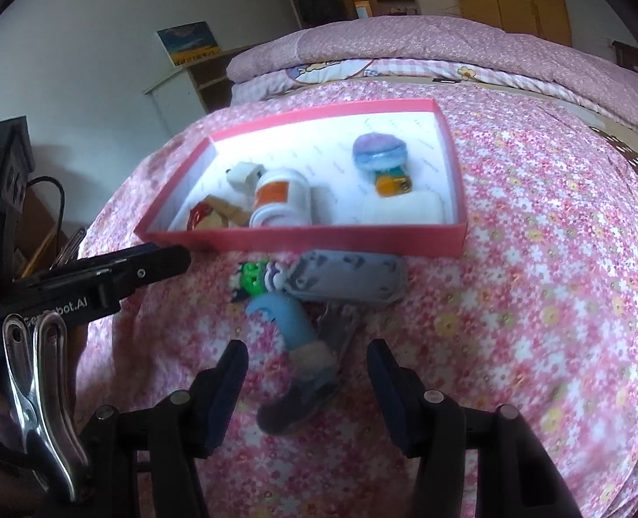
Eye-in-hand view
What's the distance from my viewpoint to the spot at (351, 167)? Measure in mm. roughly 228 millimetres
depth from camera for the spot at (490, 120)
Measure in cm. roughly 23.7 centimetres
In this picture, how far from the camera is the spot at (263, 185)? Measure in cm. roughly 18.0 centimetres
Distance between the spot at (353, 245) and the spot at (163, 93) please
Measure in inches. roughly 65.3 inches
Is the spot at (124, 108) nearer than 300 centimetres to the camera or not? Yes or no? yes
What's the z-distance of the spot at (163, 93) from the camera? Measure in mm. roughly 1153 millimetres
